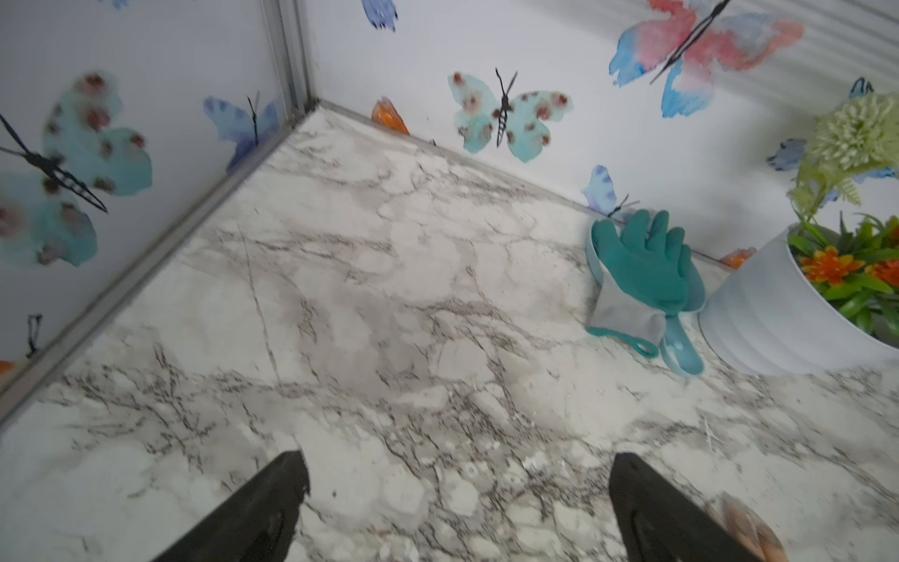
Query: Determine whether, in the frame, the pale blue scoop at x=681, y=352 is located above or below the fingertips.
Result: Above
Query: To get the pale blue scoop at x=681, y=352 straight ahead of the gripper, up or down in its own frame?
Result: Down
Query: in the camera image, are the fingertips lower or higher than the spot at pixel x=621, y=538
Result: Higher
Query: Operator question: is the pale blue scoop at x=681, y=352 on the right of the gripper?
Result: Yes
